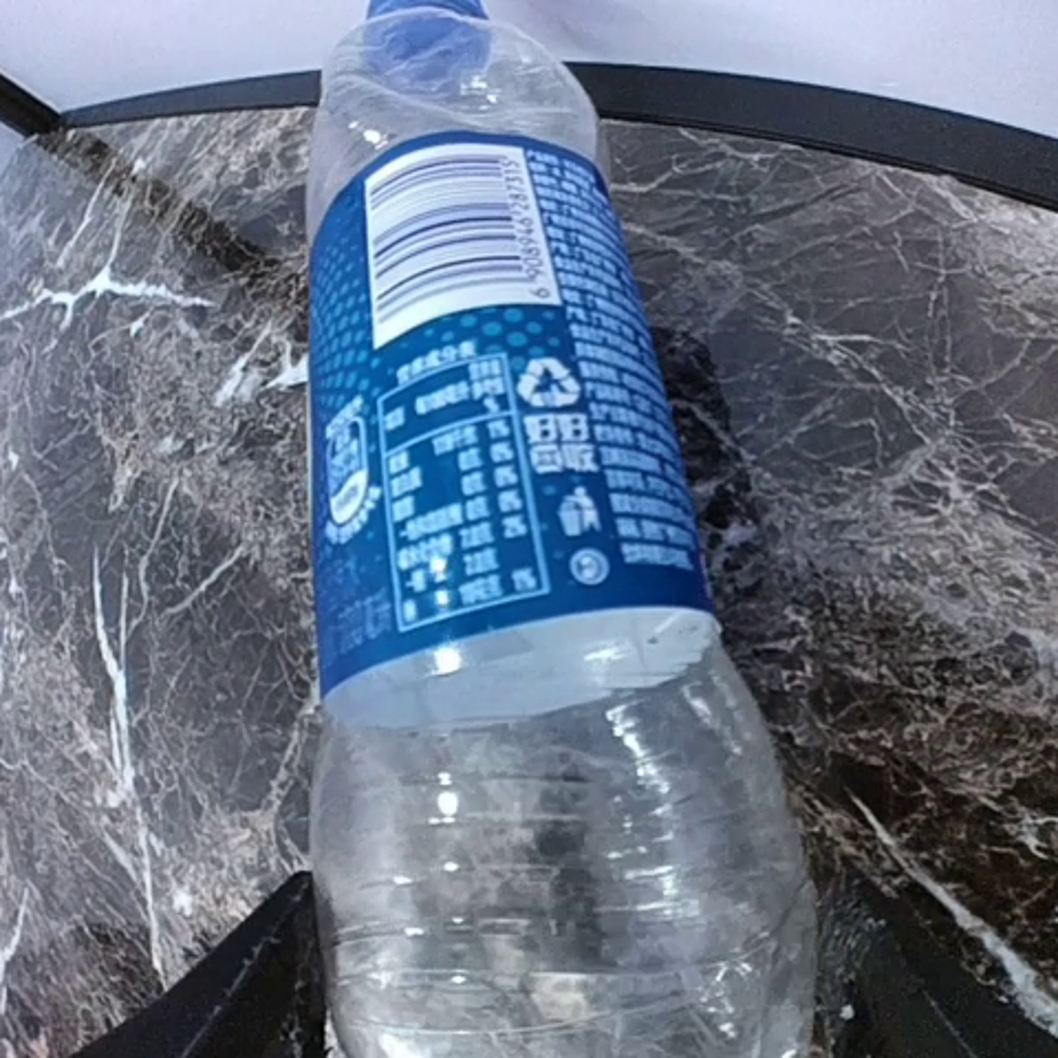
Q: Please work out how wide the dotted blue label at (497,483) is. Report lengths in cm. Return JSON.
A: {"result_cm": 4.6}
Q: whats closer to the camera the blue cap at (428,54) or the dotted blue label at (497,483)
Return JSON.
A: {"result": "dotted blue label"}
Q: What's the distance to the white barcode at (457,243) from the camera position? Report lengths in cm. Return JSON.
A: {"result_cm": 9.1}
